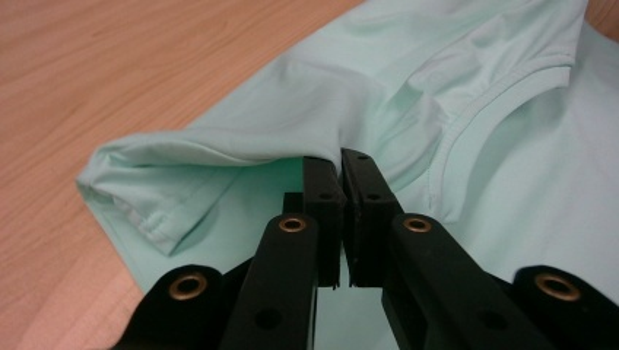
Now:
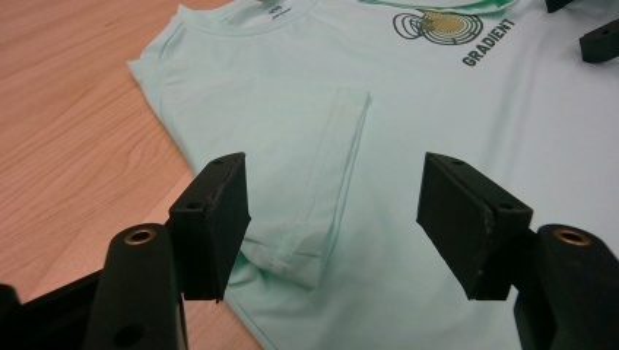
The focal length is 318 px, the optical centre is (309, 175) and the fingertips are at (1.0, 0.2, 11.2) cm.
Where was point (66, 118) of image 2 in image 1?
[55, 137]
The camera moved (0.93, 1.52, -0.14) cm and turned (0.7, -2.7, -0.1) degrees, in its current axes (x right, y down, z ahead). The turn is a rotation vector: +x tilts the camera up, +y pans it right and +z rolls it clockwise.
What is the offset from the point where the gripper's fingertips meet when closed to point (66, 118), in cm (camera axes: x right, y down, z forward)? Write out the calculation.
Same point in image 1: (55, 137)
Lens distortion: small
Corrected for the turn = (55, 137) rotated by (-0.7, 2.7, 0.1) degrees = (79, 142)
Parallax in y = 142 - 118 = 24 px
Pixels from centre = 142 - 175 = -33 px
Depth = (focal length × move down - pixels from centre × move ahead) / parallax = (318 × 1.52 - (-33) × (-0.14)) / 24 = (483.36 - 4.62) / 24 = 478.74 / 24 = 19.9 cm
Right of the camera ≈ -15.4 cm
Down from the camera ≈ -3.6 cm
From the fingertips = (right, down, depth) - fingertips = (-15.4, -3.6, 19.9) - (1.0, 0.2, 11.2) = (-16.4, -3.8, 8.7) cm
Between the fingers? no
